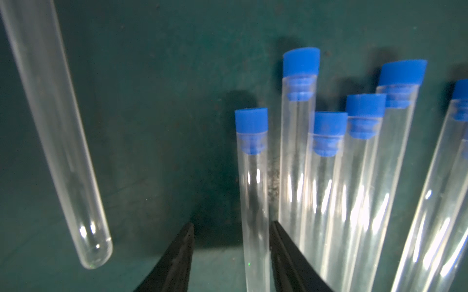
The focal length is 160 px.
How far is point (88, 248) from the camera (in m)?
0.088
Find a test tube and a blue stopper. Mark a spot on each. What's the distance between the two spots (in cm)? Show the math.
Test tube: at (251, 118), depth: about 7.0 cm
Blue stopper: at (301, 60), depth: about 7.0 cm
Offset across the image: about 3.2 cm
Depth offset = 7.0 - 7.0 = 0.0 cm
Total distance = sqrt(offset across the image^2 + depth offset^2) = sqrt(3.2^2 + 0.0^2) = 3.2 cm
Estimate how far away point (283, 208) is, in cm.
9.0
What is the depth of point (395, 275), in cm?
10.9
